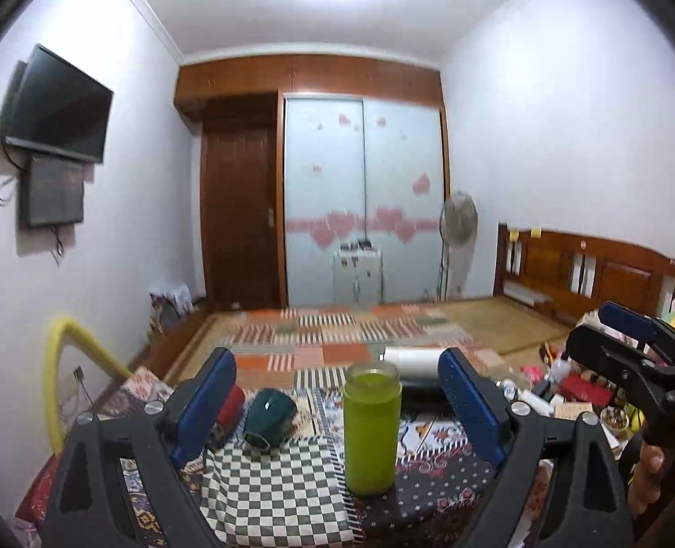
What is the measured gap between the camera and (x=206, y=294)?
283.2cm

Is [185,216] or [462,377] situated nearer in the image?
[462,377]

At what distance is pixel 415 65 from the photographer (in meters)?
2.042

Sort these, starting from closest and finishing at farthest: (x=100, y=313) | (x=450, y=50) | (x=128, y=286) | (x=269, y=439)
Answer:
(x=269, y=439), (x=100, y=313), (x=128, y=286), (x=450, y=50)

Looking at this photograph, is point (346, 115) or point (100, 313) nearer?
point (100, 313)

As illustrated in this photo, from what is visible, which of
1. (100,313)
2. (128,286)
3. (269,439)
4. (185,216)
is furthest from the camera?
(185,216)

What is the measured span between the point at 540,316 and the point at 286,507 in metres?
1.619

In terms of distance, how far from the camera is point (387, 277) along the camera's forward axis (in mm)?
2428

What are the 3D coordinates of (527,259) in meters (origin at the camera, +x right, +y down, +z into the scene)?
(1.171, -0.089, 1.421)

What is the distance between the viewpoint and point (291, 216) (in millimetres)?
2248

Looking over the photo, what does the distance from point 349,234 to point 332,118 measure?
40.76 inches

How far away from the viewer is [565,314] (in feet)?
3.616

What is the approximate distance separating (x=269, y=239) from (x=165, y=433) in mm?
2852

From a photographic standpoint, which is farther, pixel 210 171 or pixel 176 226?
pixel 210 171

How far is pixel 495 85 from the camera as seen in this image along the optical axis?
55.53 inches

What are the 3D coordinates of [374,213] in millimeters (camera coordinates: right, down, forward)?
(319, -522, 2316)

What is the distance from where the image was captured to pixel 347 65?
6.470ft

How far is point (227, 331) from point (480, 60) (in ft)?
8.409

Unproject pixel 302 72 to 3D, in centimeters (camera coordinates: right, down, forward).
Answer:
(-30.7, -176.8, 194.1)

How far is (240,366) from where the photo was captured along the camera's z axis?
93.9 cm

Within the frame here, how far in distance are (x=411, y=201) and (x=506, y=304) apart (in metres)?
1.228

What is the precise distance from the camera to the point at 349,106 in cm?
210.3

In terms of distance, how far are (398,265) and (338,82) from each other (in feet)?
5.708
